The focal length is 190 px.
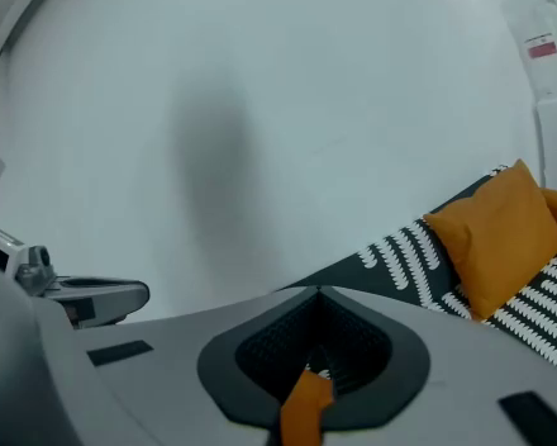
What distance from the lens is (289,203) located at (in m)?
0.559

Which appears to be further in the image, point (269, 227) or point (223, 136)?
point (269, 227)

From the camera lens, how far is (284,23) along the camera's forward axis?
0.376 meters

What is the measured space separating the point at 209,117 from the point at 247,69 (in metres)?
0.173

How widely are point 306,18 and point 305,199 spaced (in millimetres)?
550

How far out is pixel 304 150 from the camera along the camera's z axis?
0.502 meters

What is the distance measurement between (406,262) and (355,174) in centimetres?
32.8

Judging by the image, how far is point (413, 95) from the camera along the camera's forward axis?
400 mm

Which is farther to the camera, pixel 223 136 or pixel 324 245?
pixel 324 245

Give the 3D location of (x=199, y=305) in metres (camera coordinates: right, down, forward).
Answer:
(-0.308, 0.318, 0.726)

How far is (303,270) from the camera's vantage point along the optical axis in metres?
0.630

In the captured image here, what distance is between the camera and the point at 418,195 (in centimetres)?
50.7

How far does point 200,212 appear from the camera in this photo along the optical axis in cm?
59.7

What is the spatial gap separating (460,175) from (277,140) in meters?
0.646

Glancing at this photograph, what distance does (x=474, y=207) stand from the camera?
36.6 cm

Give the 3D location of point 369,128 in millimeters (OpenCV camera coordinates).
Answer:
(253, -270, 458)

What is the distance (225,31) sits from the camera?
0.400 m

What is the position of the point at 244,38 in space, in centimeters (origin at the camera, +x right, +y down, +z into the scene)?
(-12.9, -51.2, 40.5)

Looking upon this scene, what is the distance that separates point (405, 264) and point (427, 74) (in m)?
0.630

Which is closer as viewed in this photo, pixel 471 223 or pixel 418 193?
pixel 471 223

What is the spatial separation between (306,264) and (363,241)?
0.200 meters
